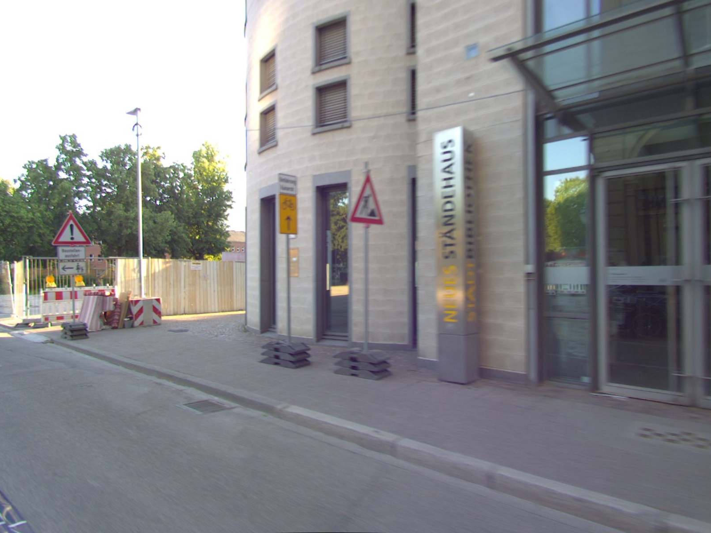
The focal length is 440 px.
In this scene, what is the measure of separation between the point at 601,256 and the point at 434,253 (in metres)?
2.11

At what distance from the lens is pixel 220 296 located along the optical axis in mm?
17343

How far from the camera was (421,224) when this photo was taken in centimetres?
677

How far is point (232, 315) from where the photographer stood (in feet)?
54.6

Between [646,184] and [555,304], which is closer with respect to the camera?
[555,304]

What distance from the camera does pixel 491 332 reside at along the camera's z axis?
608 centimetres

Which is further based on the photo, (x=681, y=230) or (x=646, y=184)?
(x=646, y=184)

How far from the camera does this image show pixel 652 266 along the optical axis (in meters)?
5.16

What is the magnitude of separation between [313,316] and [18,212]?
1523 inches

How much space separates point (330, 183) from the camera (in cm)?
861

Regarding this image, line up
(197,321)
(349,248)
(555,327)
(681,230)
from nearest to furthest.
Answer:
(681,230), (555,327), (349,248), (197,321)

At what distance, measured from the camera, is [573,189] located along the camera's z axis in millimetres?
5803

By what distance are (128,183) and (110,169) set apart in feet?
9.29

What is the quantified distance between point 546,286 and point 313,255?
4.44 meters

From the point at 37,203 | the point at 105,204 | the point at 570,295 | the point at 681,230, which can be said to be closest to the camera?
the point at 681,230

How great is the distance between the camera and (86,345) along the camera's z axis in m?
9.47

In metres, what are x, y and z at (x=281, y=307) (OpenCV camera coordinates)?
(-1.80, 0.96, 10.69)

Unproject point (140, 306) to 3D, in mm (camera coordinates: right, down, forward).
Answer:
(-5988, 1081, 12026)

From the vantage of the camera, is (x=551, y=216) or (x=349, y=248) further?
(x=349, y=248)

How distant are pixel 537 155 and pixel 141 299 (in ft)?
44.5

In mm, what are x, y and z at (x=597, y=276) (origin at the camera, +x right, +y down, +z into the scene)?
(2908, 119, 5520)

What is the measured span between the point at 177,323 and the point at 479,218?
34.5 feet

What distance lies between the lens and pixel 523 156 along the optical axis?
5.82 metres
